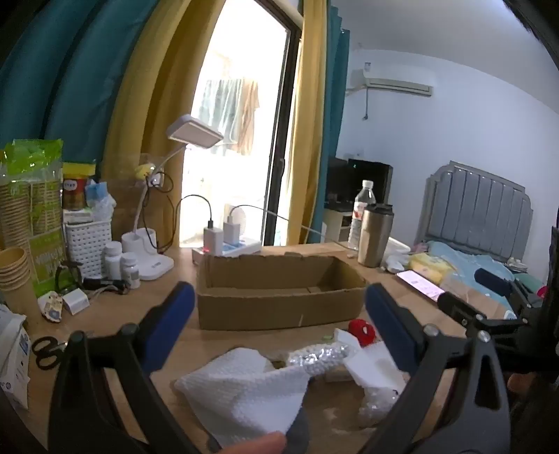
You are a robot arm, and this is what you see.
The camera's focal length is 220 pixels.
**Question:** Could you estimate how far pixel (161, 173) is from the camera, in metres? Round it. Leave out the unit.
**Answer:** 0.48

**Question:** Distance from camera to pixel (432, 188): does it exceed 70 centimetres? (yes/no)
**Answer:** Yes.

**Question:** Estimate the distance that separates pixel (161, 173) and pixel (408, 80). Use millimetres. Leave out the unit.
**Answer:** 2499

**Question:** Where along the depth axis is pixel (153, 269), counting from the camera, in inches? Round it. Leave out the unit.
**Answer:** 15

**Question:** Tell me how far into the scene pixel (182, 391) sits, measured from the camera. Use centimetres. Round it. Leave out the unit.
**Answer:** 15

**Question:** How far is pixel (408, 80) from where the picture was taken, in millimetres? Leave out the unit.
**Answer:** 1590

